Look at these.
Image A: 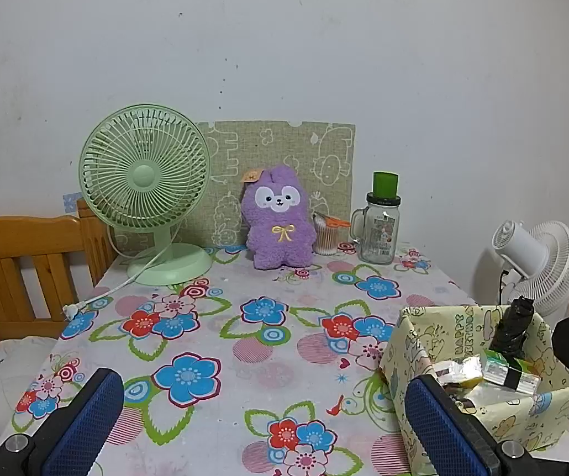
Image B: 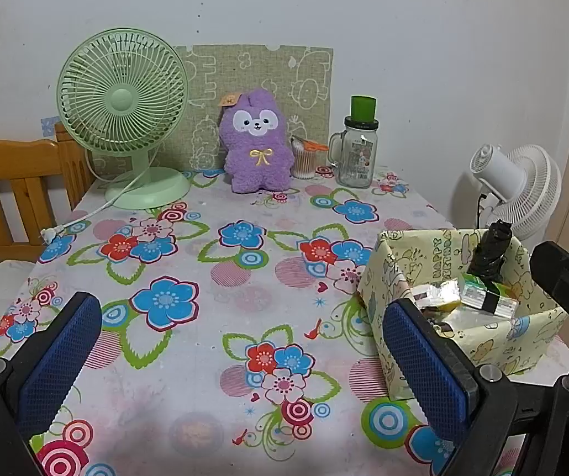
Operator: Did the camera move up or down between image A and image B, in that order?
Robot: Down
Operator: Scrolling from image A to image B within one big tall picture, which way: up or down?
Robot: Down
